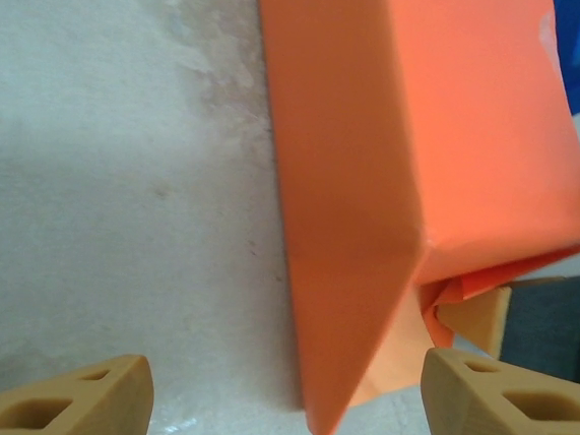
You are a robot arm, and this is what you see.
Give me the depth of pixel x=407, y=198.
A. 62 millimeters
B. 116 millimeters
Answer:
B
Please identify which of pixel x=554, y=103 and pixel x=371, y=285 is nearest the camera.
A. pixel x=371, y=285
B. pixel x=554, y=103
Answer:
A
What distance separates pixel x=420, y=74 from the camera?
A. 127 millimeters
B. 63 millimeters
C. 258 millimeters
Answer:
A
